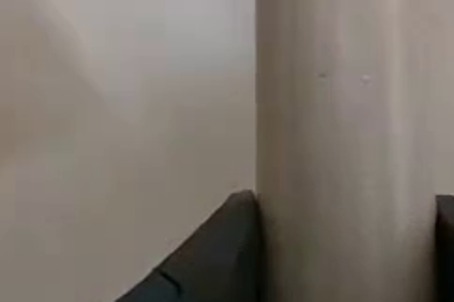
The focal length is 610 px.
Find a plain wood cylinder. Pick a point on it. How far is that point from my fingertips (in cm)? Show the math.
Where the fingertips would meet: pixel (345, 216), depth ≈ 10.9 cm
Plain wood cylinder: pixel (346, 194), depth ≈ 9.3 cm
Ahead = object depth - fingertip depth = 9.3 - 10.9 = -1.6 cm
Right of the fingertips ≈ -0.1 cm
Down from the fingertips ≈ -0.6 cm
Straight-line distance = √(ahead² + right² + down²) = √((-1.6)² + (-0.1)² + (-0.6)²) = 1.7 cm
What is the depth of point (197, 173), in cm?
18.6
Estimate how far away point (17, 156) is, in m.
0.179
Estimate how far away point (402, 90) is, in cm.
9.9
